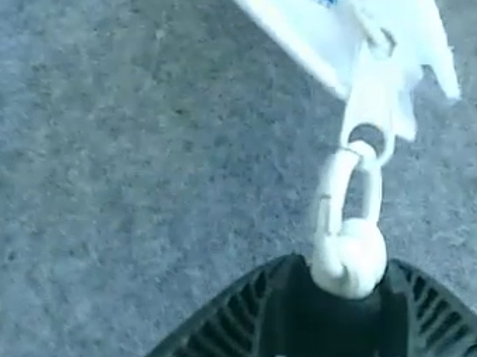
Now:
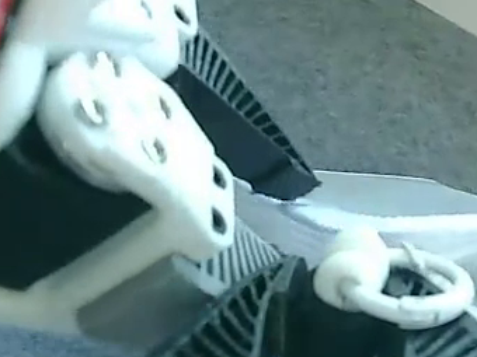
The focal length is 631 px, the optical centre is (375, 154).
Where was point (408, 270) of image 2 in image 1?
on the gripper
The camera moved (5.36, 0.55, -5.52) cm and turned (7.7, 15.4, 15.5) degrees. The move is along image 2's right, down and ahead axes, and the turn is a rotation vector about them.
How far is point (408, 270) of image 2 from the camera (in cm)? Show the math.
Same point in image 1: it moves with the camera, so can't triangulate
Estimated depth: about 10.8 cm
